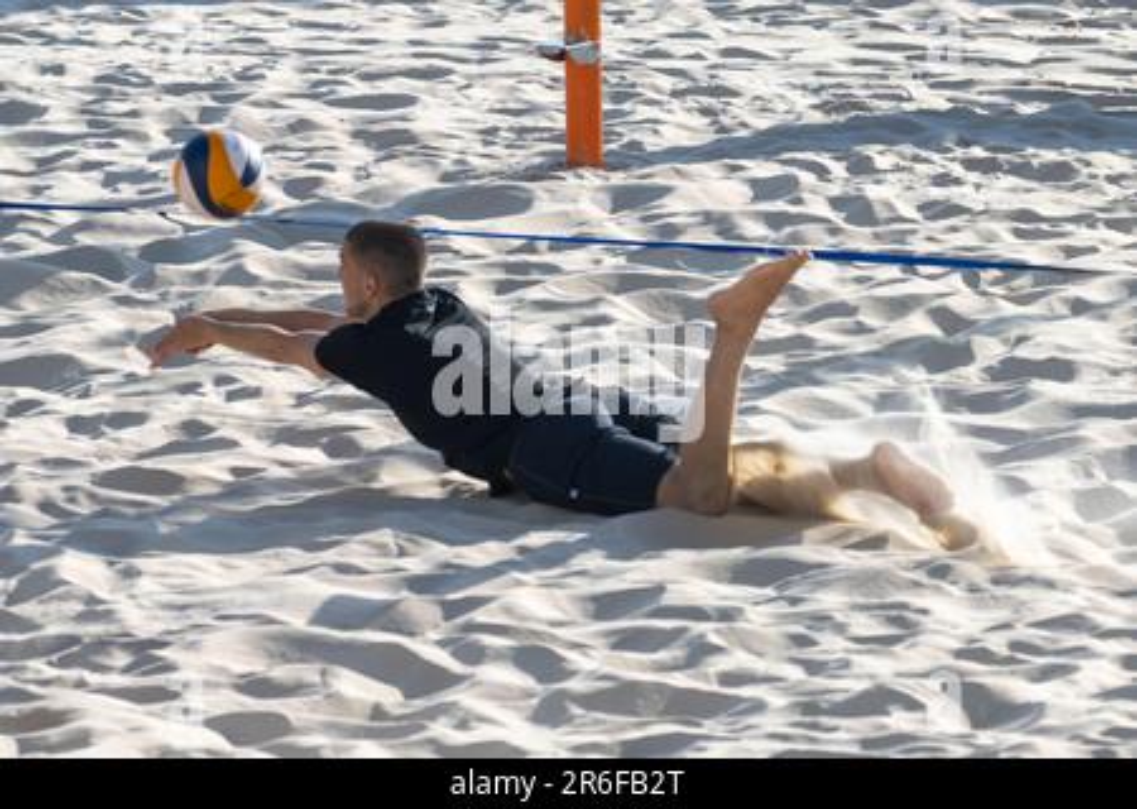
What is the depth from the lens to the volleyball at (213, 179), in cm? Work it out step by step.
Edges: (172, 173), (264, 173)
Physical span across the line of sight ≈ 21.2 cm
Span in the image = 264 - 172 = 92 px
Focal length ≈ 5390 px
Depth = focal length × physical span / span in the image = 5390 × 21.2 / 92 = 1242.0 cm
